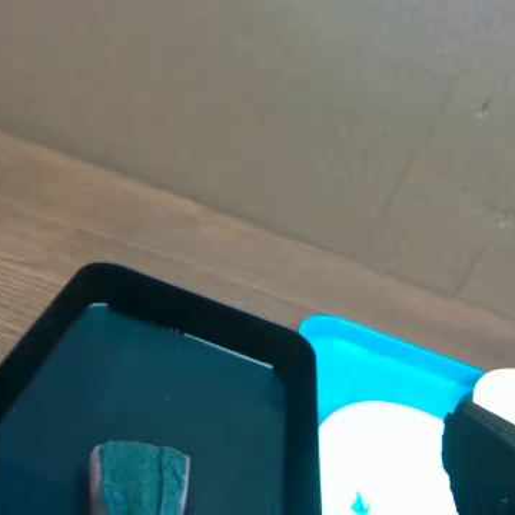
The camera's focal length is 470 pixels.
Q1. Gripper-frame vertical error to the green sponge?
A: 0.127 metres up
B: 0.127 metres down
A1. B

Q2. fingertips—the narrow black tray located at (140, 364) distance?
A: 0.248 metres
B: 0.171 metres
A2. A

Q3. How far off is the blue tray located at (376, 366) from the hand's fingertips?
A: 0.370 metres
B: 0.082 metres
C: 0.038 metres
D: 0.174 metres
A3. A

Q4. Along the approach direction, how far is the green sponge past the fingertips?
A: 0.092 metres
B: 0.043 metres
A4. A

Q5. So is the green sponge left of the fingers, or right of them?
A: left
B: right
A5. A

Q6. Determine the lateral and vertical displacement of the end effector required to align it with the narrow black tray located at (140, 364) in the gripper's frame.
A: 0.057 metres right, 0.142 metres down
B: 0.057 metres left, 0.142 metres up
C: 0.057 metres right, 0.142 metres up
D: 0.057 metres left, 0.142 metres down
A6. D

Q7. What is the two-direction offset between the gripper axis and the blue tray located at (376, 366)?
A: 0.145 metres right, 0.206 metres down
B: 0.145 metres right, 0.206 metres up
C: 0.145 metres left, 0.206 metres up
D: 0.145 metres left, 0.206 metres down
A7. A

